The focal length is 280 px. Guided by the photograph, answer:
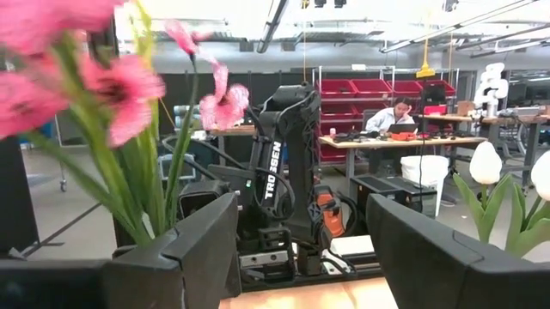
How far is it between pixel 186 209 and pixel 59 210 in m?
3.831

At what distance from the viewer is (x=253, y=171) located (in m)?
0.416

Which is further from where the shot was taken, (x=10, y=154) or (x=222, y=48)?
(x=222, y=48)

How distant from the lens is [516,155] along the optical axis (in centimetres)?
347.3

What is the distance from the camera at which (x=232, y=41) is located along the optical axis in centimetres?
454.4

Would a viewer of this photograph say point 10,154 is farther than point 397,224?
Yes

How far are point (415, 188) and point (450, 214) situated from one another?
42.18 inches

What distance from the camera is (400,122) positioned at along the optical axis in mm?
3352

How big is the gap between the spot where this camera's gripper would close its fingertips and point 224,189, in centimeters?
21.9

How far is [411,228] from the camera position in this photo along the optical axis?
0.248ft

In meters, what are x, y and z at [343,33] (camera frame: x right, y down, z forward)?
(1.104, -2.016, 4.564)

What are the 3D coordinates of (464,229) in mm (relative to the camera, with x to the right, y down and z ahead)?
(1753, 689, 2563)

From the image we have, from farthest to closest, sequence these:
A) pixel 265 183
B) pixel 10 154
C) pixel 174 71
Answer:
pixel 174 71 > pixel 10 154 > pixel 265 183

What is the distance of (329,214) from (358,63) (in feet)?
10.745

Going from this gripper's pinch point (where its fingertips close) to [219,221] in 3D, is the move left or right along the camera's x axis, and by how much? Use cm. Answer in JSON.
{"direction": "left", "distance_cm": 2.7}

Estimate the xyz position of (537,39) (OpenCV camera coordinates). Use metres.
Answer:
(4.149, -1.844, 4.379)

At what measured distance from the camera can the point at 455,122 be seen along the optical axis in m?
3.528

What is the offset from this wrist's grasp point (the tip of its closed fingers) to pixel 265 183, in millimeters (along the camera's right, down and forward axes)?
(-27, 22, 298)

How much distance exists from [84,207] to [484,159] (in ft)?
13.048

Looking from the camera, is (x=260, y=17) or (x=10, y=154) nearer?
(x=10, y=154)

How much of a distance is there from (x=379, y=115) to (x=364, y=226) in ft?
5.150

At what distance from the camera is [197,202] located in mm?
302

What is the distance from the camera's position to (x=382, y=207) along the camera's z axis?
91 mm

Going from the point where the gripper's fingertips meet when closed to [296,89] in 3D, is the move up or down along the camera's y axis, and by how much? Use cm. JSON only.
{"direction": "up", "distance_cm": 13.8}

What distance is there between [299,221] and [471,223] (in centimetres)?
286.4

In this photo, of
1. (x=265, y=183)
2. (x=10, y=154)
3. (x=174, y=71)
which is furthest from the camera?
(x=174, y=71)

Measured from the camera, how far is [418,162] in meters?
2.715
